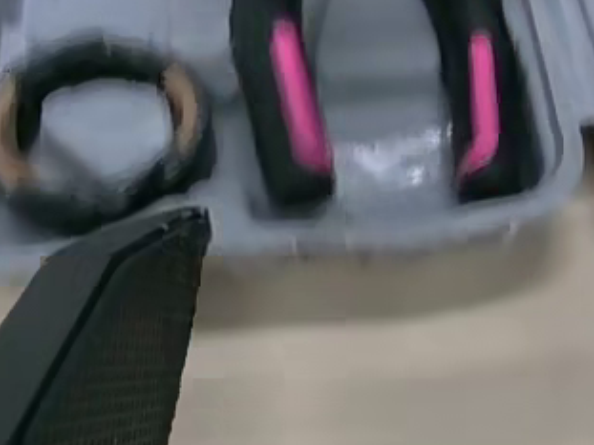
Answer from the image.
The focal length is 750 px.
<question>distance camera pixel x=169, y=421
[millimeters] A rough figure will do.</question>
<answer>92 mm</answer>
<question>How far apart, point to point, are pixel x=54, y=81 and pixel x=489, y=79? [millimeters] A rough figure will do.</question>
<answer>86 mm</answer>
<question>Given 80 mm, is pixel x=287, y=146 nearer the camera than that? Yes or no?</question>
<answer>no</answer>
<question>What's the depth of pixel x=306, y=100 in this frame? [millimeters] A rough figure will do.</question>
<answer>144 mm</answer>
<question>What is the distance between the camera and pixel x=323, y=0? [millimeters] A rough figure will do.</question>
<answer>166 mm</answer>
